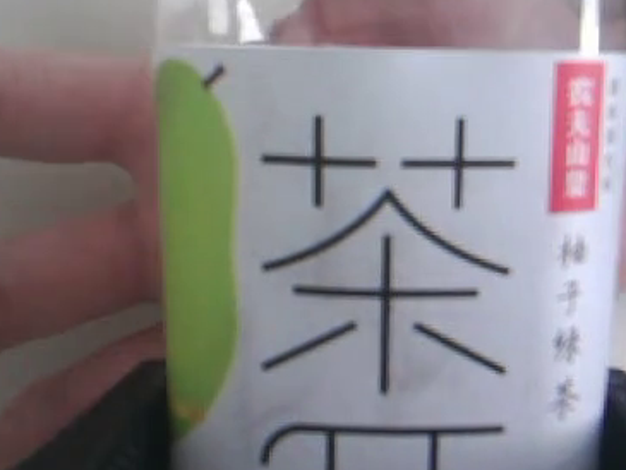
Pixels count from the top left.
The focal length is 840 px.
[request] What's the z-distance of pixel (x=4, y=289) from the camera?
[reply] ~13.6 cm
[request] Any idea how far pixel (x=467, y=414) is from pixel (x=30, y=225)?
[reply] ~13.5 cm
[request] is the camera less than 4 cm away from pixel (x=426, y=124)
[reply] no
